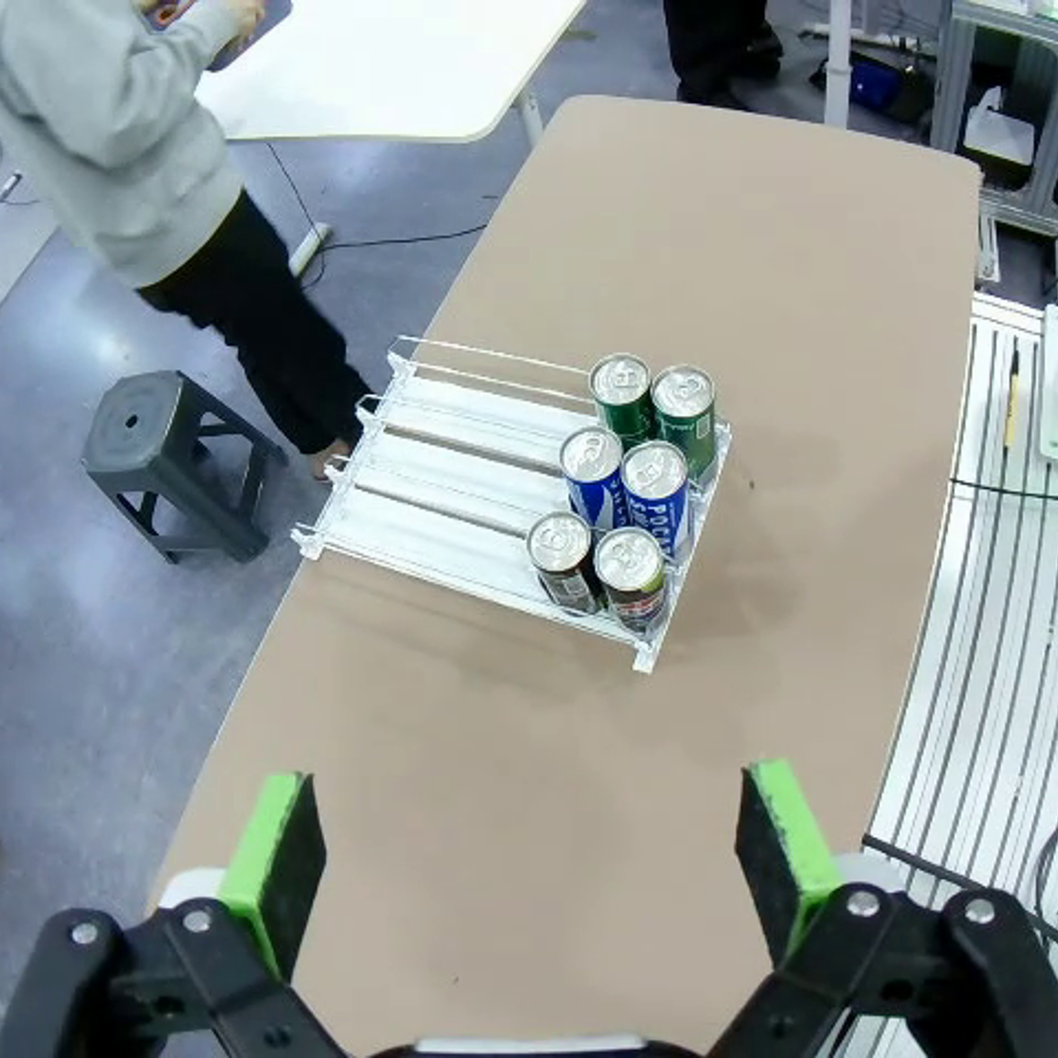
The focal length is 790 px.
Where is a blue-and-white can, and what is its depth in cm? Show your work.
Location: (653, 472)
Endpoints: (629, 504), (688, 499)
Span in the image = sqrt((688 - 629)^2 + (504 - 499)^2) = 59 px
True span ≈ 4.7 cm
Depth = focal length * true span / span in the image = 790 * 4.7 / 59 = 62.9 cm
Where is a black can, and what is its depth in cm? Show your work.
Location: (560, 538)
Endpoints: (537, 569), (592, 559)
Span in the image = sqrt((592 - 537)^2 + (569 - 559)^2) = 56 px
True span ≈ 4.2 cm
Depth = focal length * true span / span in the image = 790 * 4.2 / 56 = 59.2 cm
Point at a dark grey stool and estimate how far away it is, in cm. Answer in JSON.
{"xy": [144, 450], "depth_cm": 156.7}
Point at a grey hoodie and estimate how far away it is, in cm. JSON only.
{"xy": [84, 93], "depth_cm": 79.5}
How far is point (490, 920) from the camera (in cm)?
61.9
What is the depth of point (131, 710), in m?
1.783
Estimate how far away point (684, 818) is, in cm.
62.5
